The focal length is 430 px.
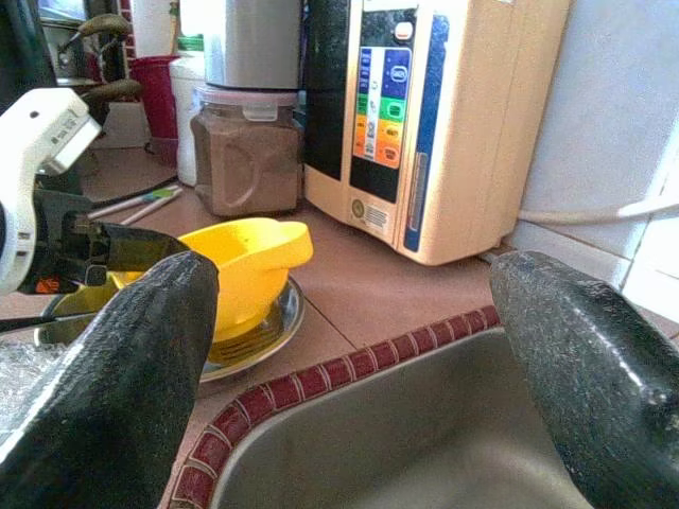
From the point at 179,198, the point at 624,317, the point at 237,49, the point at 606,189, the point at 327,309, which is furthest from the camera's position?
the point at 179,198

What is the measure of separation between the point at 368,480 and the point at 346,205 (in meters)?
0.261

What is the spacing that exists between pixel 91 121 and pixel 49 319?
0.391 ft

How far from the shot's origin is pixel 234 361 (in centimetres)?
26.3

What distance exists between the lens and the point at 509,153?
1.271ft

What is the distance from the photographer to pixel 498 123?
361 millimetres

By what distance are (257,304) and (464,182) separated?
0.207 m

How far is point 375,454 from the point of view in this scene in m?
0.329

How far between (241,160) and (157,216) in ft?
0.417

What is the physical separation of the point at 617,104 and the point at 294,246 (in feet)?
1.066

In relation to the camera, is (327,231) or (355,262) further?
(327,231)

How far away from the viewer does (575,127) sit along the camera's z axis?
1.331ft

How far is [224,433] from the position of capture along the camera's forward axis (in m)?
0.236

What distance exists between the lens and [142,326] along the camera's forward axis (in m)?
0.067

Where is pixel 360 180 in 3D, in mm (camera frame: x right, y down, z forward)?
(27, -68, 427)

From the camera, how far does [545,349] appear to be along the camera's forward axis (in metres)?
0.077

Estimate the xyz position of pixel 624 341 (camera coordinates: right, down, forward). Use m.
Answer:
(0.043, 0.014, 0.062)

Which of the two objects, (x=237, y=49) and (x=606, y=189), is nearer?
(x=606, y=189)

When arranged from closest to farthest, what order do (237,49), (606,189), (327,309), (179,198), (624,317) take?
(624,317) < (327,309) < (606,189) < (237,49) < (179,198)

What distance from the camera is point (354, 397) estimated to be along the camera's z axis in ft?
0.958

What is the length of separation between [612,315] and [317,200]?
0.447 metres

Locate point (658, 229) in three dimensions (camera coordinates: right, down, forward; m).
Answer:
(0.281, -0.016, 0.359)

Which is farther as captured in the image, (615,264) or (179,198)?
(179,198)
